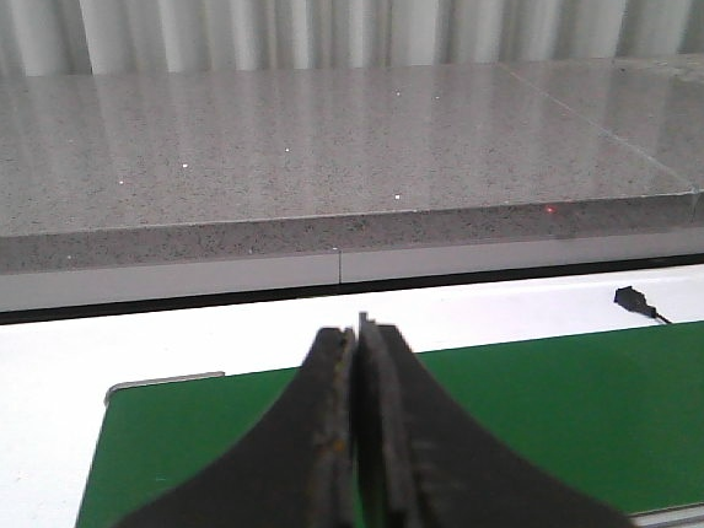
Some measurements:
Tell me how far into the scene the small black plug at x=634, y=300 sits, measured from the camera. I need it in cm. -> 61.2
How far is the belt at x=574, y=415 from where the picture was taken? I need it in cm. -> 39.5
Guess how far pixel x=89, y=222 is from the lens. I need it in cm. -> 57.1
